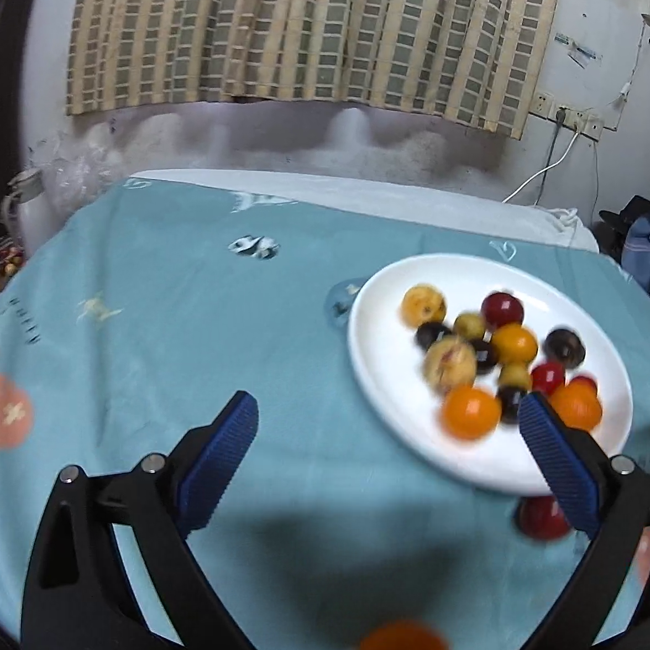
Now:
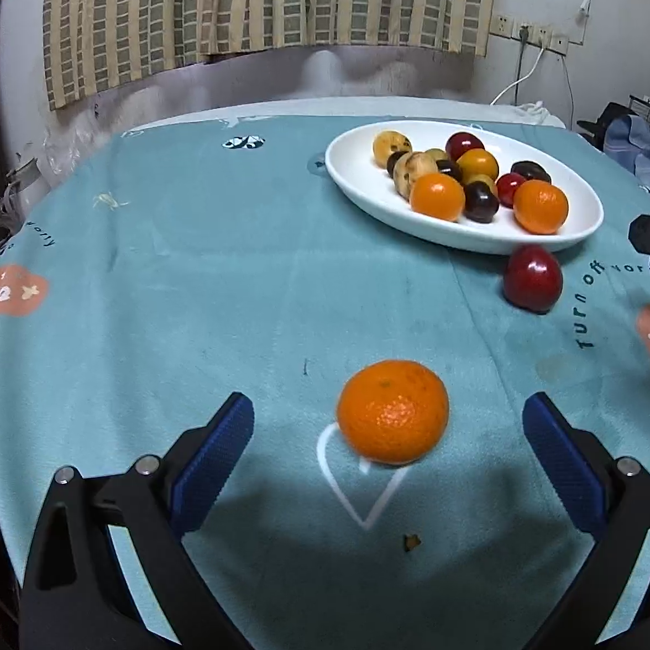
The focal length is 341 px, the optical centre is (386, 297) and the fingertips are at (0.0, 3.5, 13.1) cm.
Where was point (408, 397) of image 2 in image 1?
out of view
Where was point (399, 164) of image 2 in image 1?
[434, 353]
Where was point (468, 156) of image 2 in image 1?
[508, 333]
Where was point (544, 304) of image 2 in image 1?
[552, 537]
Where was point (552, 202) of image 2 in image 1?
[586, 415]
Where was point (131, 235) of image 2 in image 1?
[122, 374]
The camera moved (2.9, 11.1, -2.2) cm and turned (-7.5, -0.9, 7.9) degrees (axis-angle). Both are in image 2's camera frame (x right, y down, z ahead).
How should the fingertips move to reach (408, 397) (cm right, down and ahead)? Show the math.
In image 1: out of view, so can't triangulate
Estimated depth ≈ 12.0 cm
Right of the camera = (x - centre x) · depth / focal length = (408 - 386) · 12.0 / 341 = 0.8 cm
Down from the camera = (y - centre y) · depth / focal length = (397 - 297) · 12.0 / 341 = 3.5 cm
Offset = (right, down, depth) - fingertips = (0.8, 3.5, 12.0) - (0.0, 3.5, 13.1) = (0.8, 0.0, -1.1) cm
Between the fingers? yes
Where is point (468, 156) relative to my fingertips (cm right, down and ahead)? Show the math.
In image 1: (508, 333)
Lens distortion: too large to triangulate
Estimated depth ≈ 28.5 cm
Right of the camera ≈ 7.5 cm
Down from the camera ≈ -12.9 cm
Offset = (right, down, depth) - fingertips = (7.5, -12.9, 28.5) - (0.0, 3.5, 13.1) = (7.5, -16.4, 15.4) cm
Between the fingers? no
